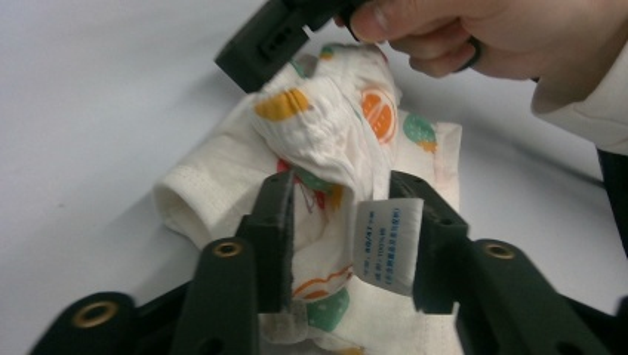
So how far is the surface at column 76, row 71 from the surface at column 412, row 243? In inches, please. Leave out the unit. 7
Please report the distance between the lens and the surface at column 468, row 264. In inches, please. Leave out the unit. 3
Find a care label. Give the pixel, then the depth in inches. column 387, row 241, 3 inches
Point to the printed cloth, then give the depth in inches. column 333, row 133, 4 inches
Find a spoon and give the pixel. No spoon visible
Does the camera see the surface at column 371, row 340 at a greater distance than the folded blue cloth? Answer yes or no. Not in frame
